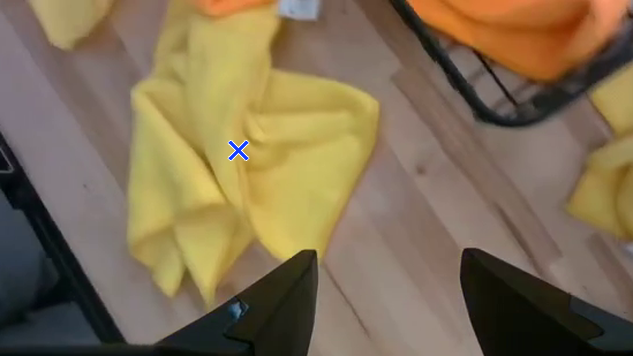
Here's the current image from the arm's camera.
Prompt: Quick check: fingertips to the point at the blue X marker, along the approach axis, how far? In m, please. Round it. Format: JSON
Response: {"answer_m": 0.17}

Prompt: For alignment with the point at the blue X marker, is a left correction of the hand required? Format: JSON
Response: {"answer": true}

